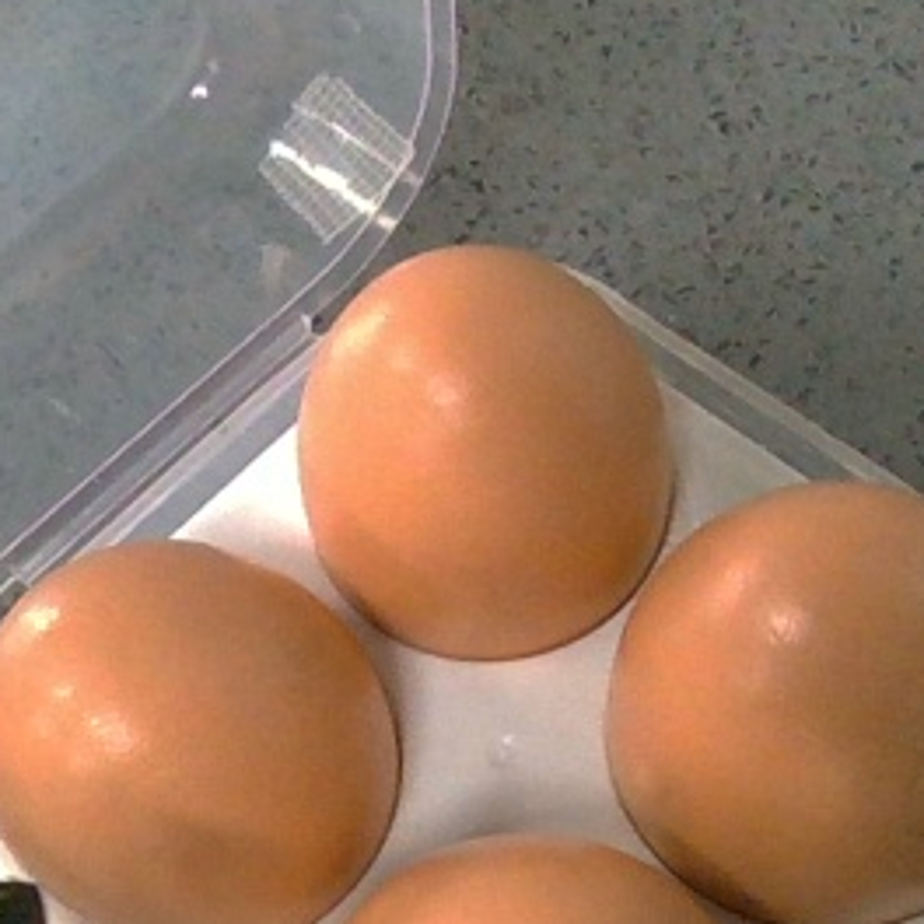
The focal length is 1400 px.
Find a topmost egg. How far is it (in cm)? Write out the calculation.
Location: (484, 421)
Edges: (484, 246), (484, 656)
Span in the image = 656 - 246 = 410 px
True span ≈ 4.5 cm
Distance = focal length × true span / span in the image = 1400 × 4.5 / 410 = 15.4 cm
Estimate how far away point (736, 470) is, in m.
0.163
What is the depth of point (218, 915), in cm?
13.2
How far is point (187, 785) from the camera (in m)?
0.128
